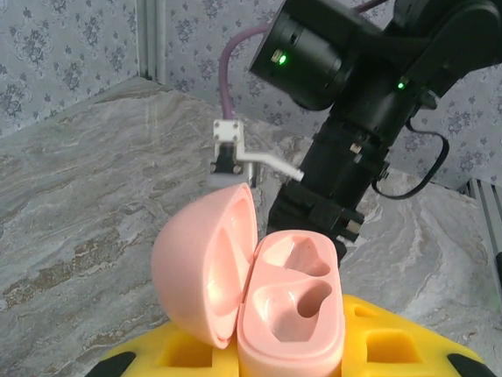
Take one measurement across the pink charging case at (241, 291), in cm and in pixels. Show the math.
Actual size ≈ 3.7 cm
Opposite edges: (156, 291), (341, 291)
Apparent size = 341 − 156 = 185 px
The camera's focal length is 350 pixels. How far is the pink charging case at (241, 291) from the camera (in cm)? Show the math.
Distance = focal length × actual size / apparent size = 350 × 3.7 / 185 = 7.0 cm
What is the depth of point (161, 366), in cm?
6.1
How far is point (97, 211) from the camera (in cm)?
42.1
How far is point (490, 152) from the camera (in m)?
0.660
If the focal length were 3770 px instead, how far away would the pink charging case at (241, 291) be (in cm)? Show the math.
Distance = focal length × actual size / apparent size = 3770 × 3.7 / 185 = 75.4 cm
